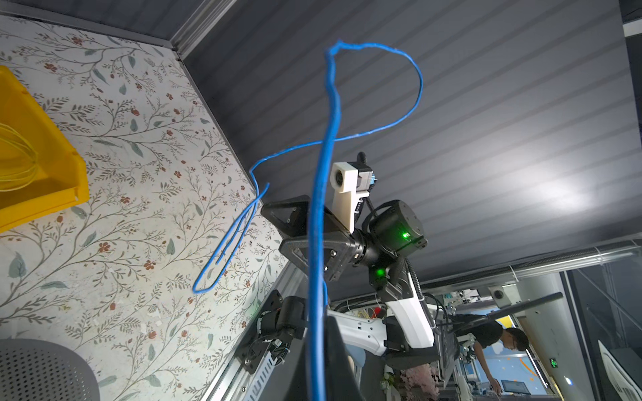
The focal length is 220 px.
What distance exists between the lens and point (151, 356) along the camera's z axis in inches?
15.35

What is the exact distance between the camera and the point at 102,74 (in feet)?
1.56

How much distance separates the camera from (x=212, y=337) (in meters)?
0.49

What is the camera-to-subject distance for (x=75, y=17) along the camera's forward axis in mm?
485

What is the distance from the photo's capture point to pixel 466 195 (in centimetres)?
63.7

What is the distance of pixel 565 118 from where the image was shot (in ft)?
1.69

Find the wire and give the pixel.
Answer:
[326, 156]

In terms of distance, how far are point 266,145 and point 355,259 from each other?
54.1 centimetres

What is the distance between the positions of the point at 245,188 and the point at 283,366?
0.49 meters

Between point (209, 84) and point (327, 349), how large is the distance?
86.3 cm

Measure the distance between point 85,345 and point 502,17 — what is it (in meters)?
0.95

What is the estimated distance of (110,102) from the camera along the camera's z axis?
0.47 meters

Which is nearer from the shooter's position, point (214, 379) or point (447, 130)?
point (214, 379)

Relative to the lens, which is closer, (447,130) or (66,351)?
(66,351)

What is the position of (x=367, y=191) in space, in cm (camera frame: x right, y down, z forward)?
(6.5, -1.2, 31.2)

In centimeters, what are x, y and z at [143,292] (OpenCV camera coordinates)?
(-32.4, 15.7, 41.1)

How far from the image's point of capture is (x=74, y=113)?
412 millimetres

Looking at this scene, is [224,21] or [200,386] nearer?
[200,386]
